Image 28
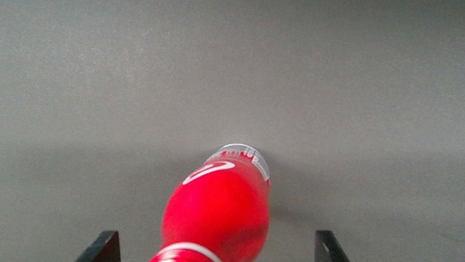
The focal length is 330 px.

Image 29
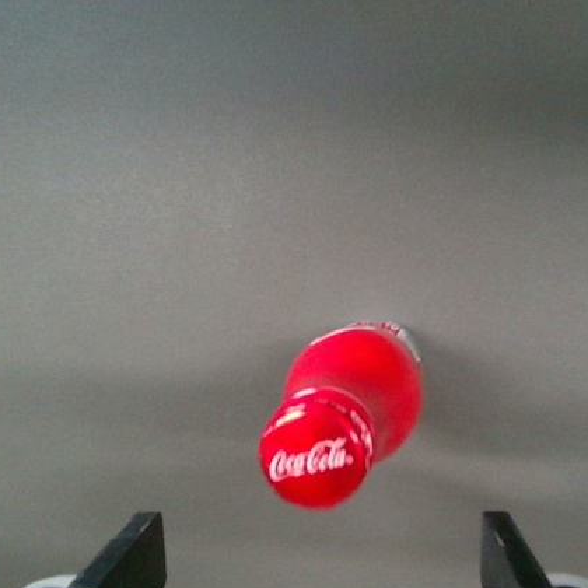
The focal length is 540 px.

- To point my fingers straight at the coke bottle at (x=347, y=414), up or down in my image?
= up
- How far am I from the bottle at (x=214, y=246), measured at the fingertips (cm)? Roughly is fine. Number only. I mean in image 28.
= 4
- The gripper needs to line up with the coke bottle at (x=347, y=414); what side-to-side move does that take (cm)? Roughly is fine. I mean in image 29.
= right: 1
